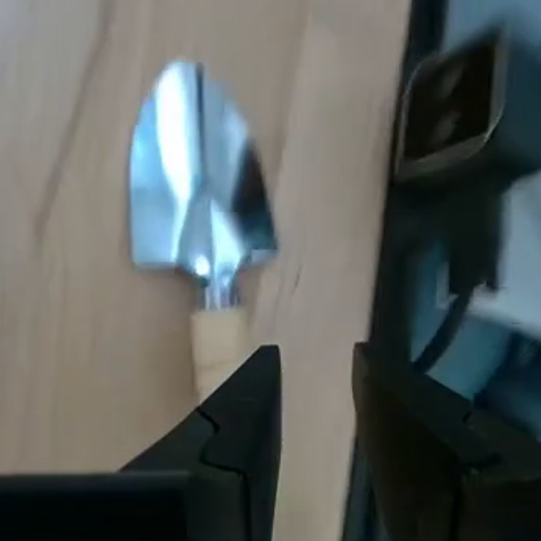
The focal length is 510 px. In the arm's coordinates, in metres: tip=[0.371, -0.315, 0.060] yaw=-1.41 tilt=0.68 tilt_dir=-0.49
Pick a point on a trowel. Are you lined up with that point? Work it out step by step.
Trowel: pixel (201, 219)
Going straight down, the gripper lands at: (222, 362)
Offset right in the picture ≈ -0.007 m
Offset up in the picture ≈ 0.045 m
Picture right, in the arm's axes = (cos(yaw), sin(yaw)) = (cos(-1.41), sin(-1.41)) = (0.160, -0.987)
Picture up, in the arm's axes = (-sin(yaw), cos(yaw)) = (0.987, 0.160)
Move = offset right * picture right + offset up * picture up = -0.007 * (0.160, -0.987) + 0.045 * (0.987, 0.160) = (0.043, 0.014) m
Target = tip + move = (0.371, -0.315) + (0.043, 0.014) = (0.414, -0.301) m
Length of the move = sqrt(0.043^2 + 0.014^2) = 0.045 m
Lined up (within 0.02 m)? 0.045 >= 0.02, so no
